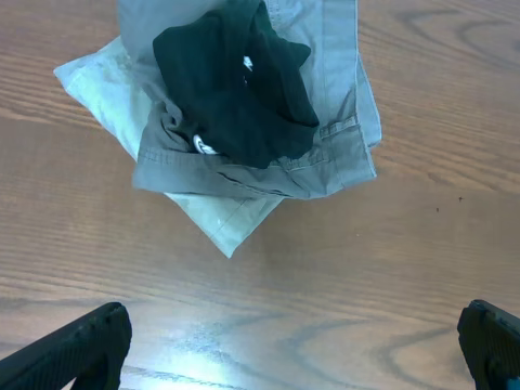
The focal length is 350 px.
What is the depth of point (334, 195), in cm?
43.7
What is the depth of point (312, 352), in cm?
39.1
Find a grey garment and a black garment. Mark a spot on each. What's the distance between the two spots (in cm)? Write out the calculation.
Grey garment: at (177, 171), depth ≈ 34.6 cm
Black garment: at (248, 113), depth ≈ 34.1 cm
Offset in the image plane ≈ 9.1 cm
Depth offset = 34.6 − 34.1 = 0.5 cm
Straight-line distance = √(offset in the image plane² + depth offset²) = √(9.1² + 0.5²) = 9.1 cm
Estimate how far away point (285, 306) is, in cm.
39.7
